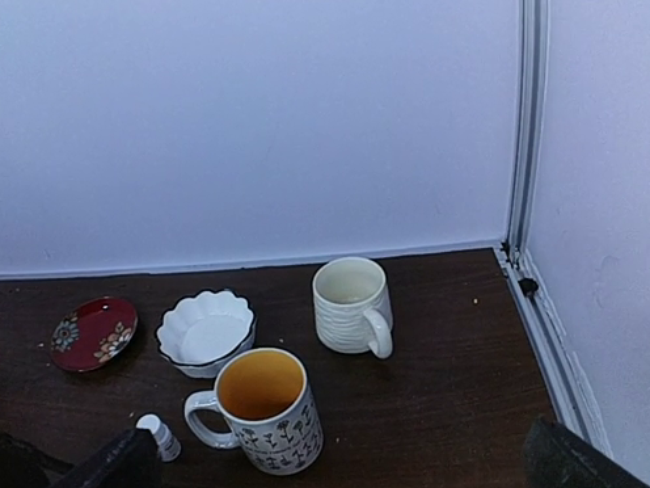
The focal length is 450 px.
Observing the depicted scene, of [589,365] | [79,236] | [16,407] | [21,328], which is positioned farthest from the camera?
[79,236]

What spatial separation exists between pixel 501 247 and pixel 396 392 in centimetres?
34.1

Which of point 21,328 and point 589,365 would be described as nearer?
point 589,365

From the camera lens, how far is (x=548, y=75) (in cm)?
51.6

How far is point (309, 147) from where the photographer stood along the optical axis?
638 millimetres

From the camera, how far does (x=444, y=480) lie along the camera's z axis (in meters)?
0.400

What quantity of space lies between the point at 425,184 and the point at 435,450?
1.290 ft

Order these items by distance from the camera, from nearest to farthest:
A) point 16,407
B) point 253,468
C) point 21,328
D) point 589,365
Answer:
point 253,468 → point 589,365 → point 16,407 → point 21,328

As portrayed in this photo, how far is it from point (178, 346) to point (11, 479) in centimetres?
39.5

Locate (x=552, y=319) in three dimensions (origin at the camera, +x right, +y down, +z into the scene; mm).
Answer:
(325, 112, 577)

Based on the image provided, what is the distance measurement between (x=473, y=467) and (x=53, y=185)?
772 mm

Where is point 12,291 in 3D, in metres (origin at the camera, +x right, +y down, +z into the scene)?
(-0.636, 0.106, 0.750)

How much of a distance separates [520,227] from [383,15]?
15.64 inches

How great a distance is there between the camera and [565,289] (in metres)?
0.547

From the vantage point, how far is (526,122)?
1.897ft

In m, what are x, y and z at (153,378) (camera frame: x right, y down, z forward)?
(-0.232, 0.184, 0.556)

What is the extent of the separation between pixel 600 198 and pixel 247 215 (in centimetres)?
51.7

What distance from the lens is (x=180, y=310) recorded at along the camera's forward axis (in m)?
0.608

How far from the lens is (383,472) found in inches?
16.51

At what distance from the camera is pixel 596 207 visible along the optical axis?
44.4 centimetres

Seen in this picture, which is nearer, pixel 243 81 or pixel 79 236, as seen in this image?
pixel 243 81

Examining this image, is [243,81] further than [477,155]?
No

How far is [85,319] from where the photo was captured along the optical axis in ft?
2.136
